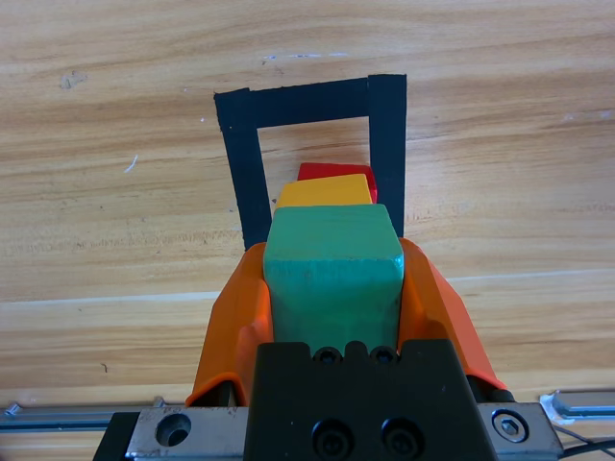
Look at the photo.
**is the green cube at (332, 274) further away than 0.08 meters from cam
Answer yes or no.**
yes

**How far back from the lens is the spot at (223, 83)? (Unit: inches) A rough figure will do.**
approx. 8 inches

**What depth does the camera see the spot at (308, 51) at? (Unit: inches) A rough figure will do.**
approx. 8 inches

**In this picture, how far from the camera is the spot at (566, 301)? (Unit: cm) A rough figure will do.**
approx. 25 centimeters

